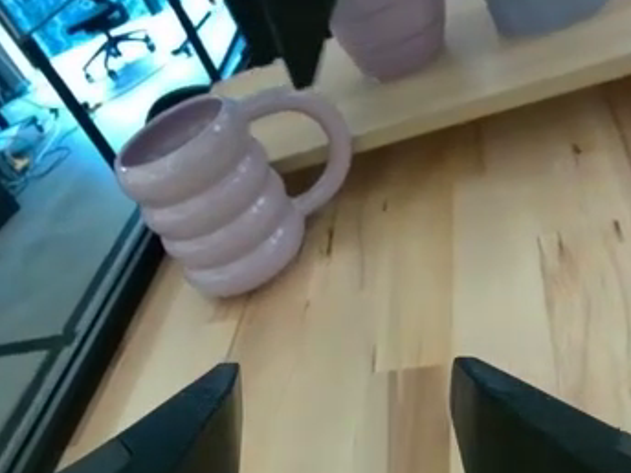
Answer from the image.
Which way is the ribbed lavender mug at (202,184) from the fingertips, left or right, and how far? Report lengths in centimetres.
5.9 cm to the left.
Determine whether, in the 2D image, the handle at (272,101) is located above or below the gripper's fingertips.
Above.
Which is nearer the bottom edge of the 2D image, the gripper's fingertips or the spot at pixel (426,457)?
The spot at pixel (426,457).
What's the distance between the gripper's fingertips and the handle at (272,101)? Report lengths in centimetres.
Around 27.3 cm.
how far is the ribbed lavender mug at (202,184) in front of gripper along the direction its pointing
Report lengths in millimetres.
Around 232 mm.
